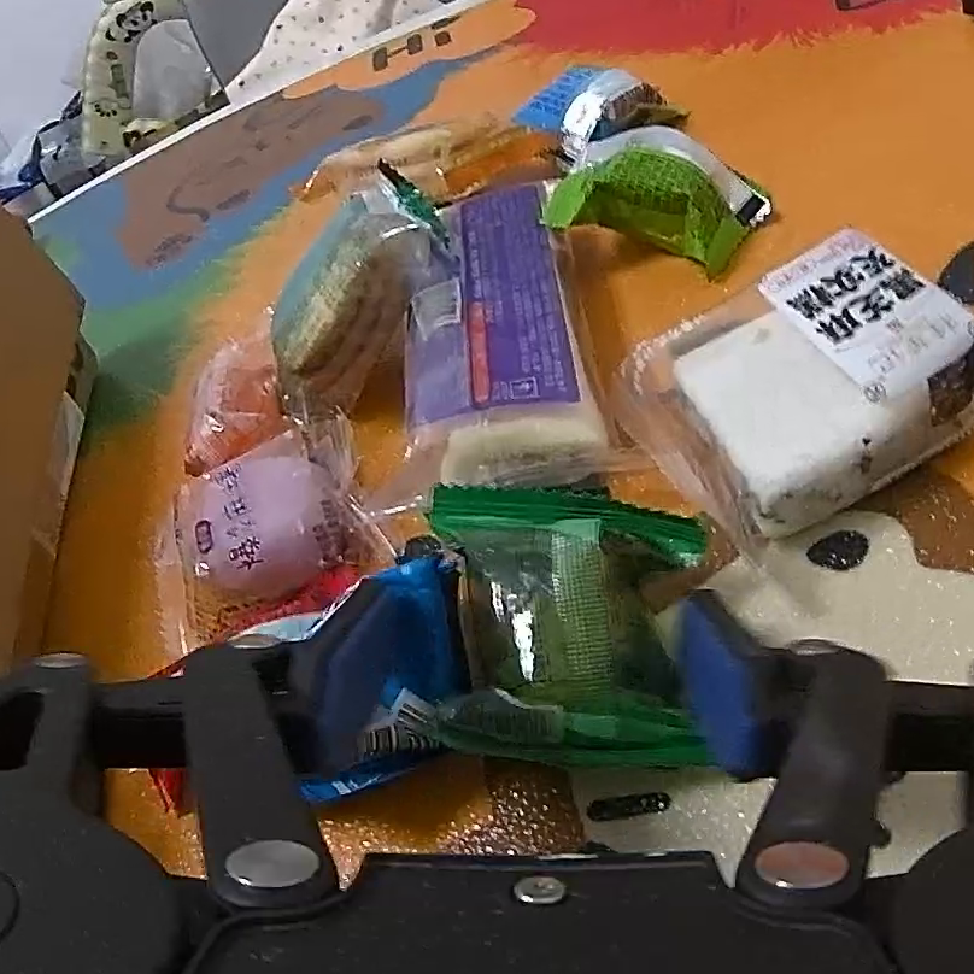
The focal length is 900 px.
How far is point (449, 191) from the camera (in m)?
0.286
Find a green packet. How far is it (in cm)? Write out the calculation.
Position in the image: (657, 185)
Opposite edges: (574, 167), (758, 224)
Apparent size = sqrt((758 - 574)**2 + (224 - 167)**2) = 193 px
Real size ~ 5.7 cm
Depth = focal length * real size / apparent size = 900 * 5.7 / 193 = 26.6 cm
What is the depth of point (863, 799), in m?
0.065
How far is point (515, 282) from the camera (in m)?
0.235
